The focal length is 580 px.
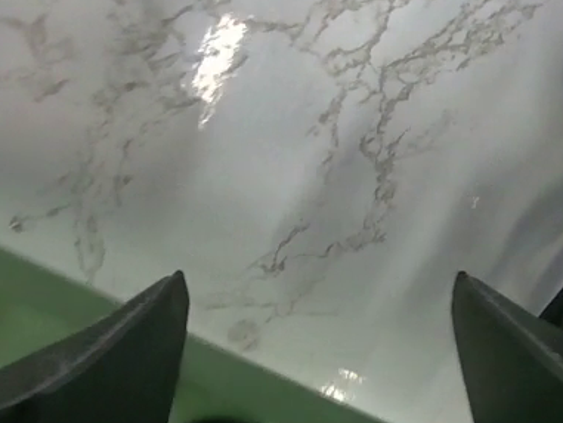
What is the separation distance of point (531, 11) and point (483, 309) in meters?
0.109

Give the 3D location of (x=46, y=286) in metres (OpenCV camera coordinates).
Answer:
(-0.063, 0.020, 0.160)

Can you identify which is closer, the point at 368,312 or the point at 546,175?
the point at 546,175

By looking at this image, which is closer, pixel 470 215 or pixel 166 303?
pixel 166 303

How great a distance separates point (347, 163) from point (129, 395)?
0.114 m

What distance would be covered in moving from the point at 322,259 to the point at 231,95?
0.066 metres

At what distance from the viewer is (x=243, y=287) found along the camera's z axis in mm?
215

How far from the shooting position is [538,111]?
0.602ft

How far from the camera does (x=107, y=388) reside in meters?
0.099

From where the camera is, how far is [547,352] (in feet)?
0.295

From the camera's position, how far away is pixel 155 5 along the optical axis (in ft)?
0.642

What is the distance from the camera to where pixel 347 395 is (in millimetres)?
219

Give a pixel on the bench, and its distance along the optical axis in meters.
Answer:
(151, 0), 0.195 meters

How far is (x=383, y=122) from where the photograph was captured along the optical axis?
7.57 inches

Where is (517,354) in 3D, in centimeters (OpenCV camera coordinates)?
(4.1, 2.5, 9.7)

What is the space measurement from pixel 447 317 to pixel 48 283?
132 millimetres

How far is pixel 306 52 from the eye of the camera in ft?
0.627

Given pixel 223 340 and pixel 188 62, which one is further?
pixel 223 340
